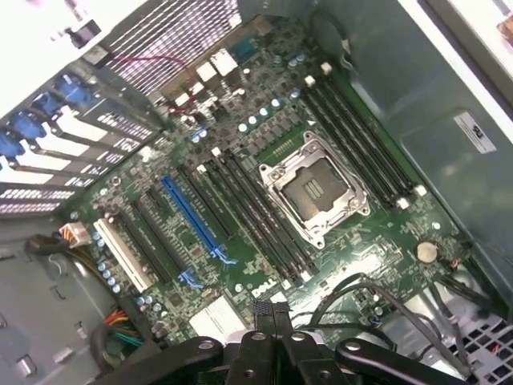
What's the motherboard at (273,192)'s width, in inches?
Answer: The breadth of the motherboard at (273,192) is about 12.2 inches.
